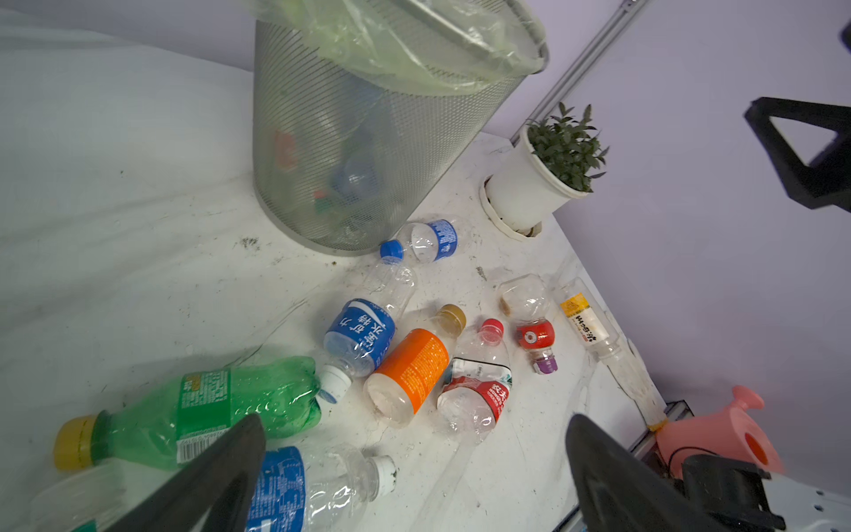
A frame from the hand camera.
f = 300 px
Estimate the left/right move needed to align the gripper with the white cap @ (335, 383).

2.9 inches to the left.

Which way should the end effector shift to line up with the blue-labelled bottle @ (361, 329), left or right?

Left.

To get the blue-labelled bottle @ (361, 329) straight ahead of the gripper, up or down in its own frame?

Down.

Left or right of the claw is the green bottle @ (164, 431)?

Left.

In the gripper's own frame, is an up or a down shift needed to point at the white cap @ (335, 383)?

Down.

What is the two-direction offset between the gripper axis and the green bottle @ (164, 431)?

6.8 inches to the left, 4.1 inches down.

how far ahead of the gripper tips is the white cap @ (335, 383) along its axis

About 5.5 inches.

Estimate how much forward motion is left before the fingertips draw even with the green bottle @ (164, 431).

About 3.0 inches.

